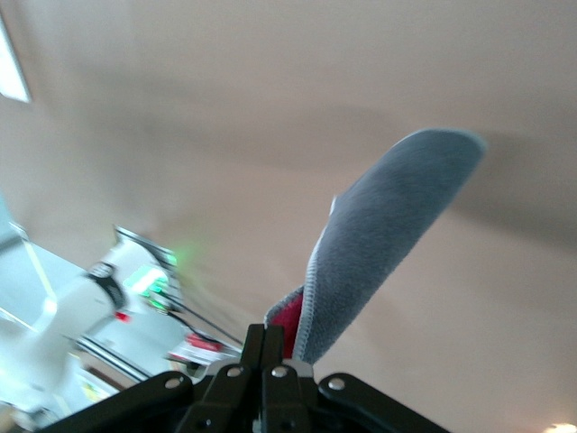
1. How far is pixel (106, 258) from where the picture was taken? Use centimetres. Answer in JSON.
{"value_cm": 85.2}
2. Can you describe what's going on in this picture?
The camera is looking up towards a pale ceiling, with a black gripper at the bottom edge and a grey piece of fabric with some red on it sticking up above it. In the blurry background on the left there is white equipment that looks like a robot arm, with a glowing green light and some metal framing.
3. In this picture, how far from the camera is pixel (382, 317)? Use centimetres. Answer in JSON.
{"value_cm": 63.2}
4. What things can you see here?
I can see a black gripper with screws, a grey and red piece of fabric, a white robot-like arm with a green light, metal framing, a dark cable, a pale ceiling and a bright light in the lower right corner.
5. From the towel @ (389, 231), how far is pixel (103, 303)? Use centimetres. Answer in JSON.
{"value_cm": 75.5}
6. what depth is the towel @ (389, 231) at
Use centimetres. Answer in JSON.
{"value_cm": 20.0}
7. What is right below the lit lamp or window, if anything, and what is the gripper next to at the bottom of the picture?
Nothing but bare ceiling can be seen around the lights, and the black gripper at the bottom is right beneath a piece of fabric.
